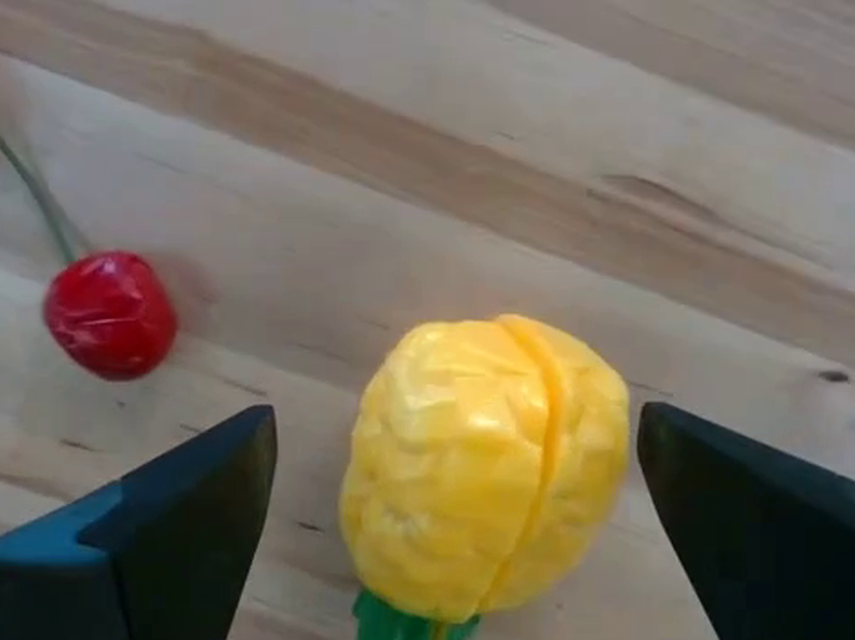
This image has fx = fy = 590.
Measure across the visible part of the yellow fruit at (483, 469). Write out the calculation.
Actual span ≈ 4.8 cm
Edges: (483, 320), (483, 613)
Span in the image = 613 − 320 = 293 px
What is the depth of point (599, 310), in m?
0.133
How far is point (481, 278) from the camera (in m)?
0.132
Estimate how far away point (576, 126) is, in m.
0.129
